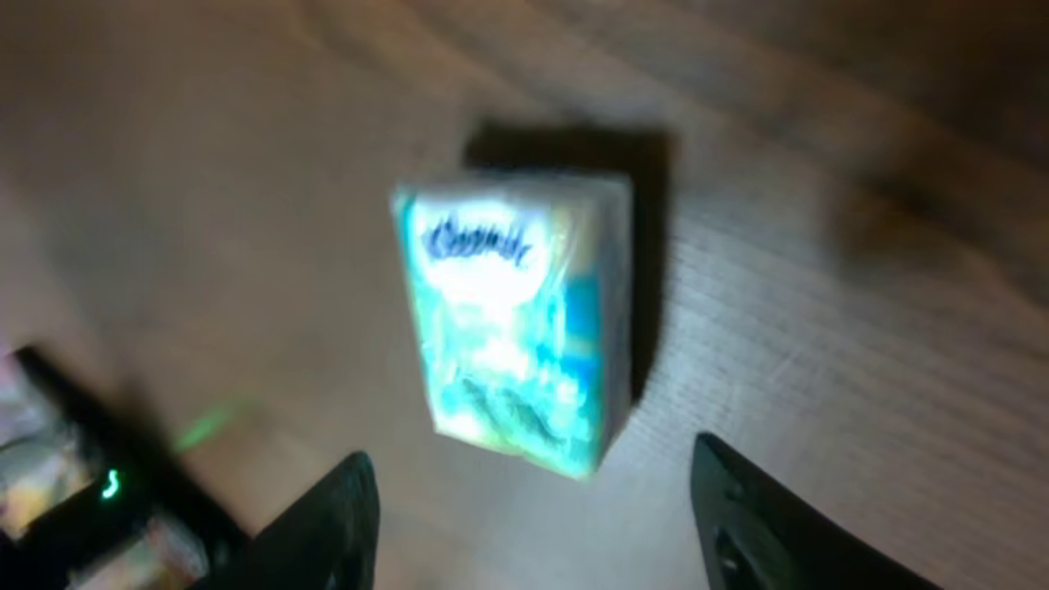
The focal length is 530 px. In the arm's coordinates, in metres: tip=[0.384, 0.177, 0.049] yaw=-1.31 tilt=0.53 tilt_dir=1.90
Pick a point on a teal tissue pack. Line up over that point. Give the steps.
Teal tissue pack: pixel (515, 240)
Where the gripper would land: (593, 391)
Error right in the picture ≈ -0.018 m
Error up in the picture ≈ 0.033 m
Picture right, in the arm's axes = (cos(yaw), sin(yaw)) = (cos(-1.31), sin(-1.31)) = (0.258, -0.966)
Picture up, in the arm's axes = (-sin(yaw), cos(yaw)) = (0.966, 0.258)
Move = error right × picture right + error up × picture up = -0.018 × (0.258, -0.966) + 0.033 × (0.966, 0.258) = (0.027, 0.026) m
Goal = tip + move = (0.384, 0.177) + (0.027, 0.026) = (0.411, 0.203) m
Length of the move = √(0.027² + 0.026²) = 0.037 m
Lined up before the move (within 0.02 m)? 0.037 ≥ 0.02, so no
